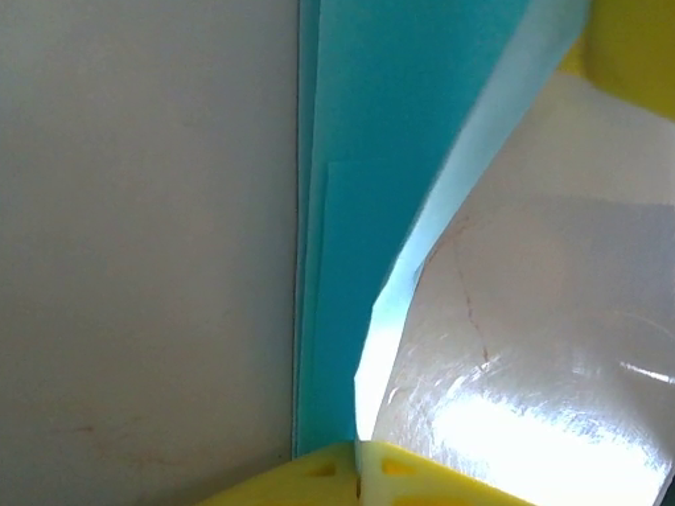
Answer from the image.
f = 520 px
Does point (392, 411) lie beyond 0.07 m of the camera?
yes
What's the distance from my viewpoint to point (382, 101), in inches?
roughly 3.2 in
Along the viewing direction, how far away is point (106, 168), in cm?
roughly 6.1 cm
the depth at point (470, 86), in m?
roughly 0.087 m
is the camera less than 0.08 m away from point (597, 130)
no
